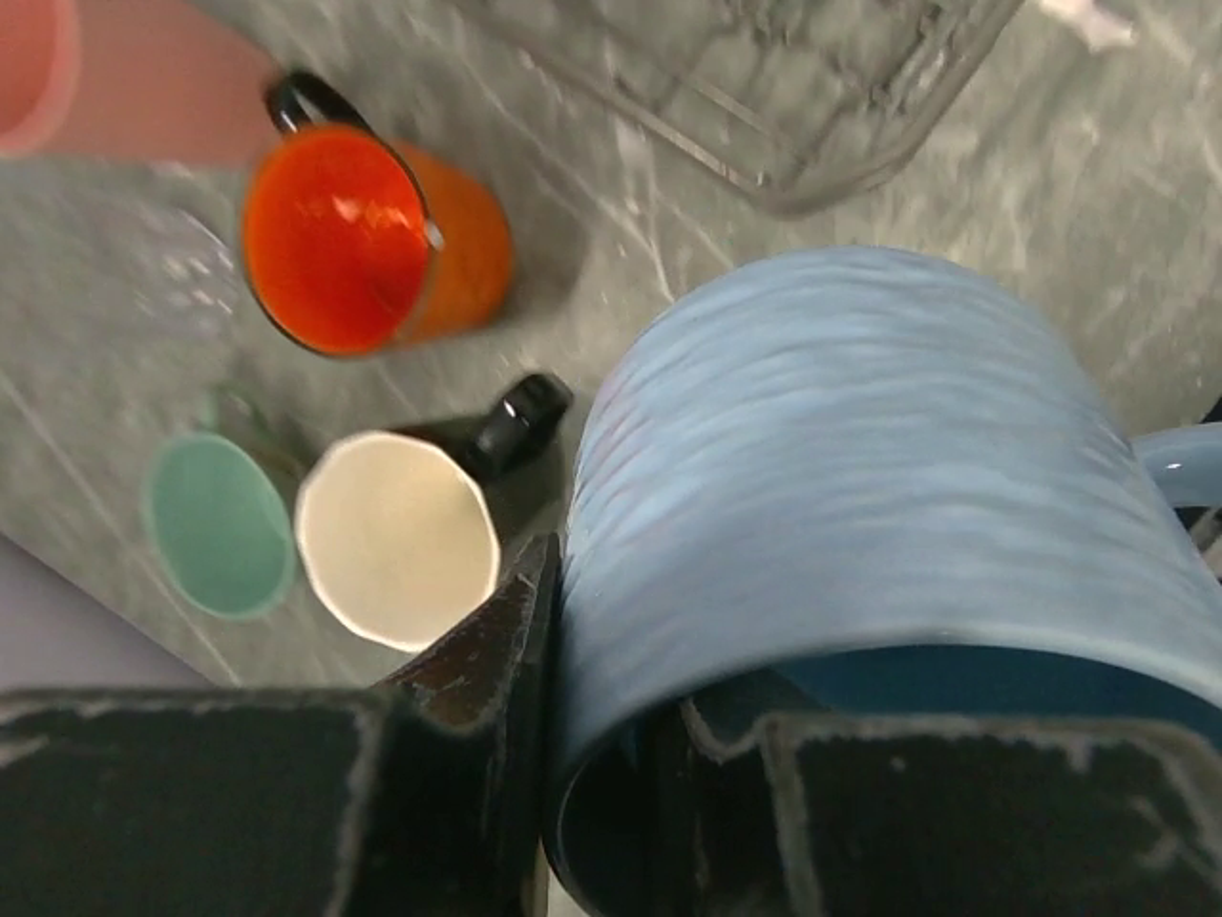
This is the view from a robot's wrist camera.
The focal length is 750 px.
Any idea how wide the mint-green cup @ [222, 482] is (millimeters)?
Around 89 millimeters across.
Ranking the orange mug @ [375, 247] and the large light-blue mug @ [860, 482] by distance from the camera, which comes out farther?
Looks like the orange mug.
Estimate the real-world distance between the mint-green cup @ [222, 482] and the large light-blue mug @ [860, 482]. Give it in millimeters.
392 millimeters
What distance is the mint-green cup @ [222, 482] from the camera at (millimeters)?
That's 398 millimeters.
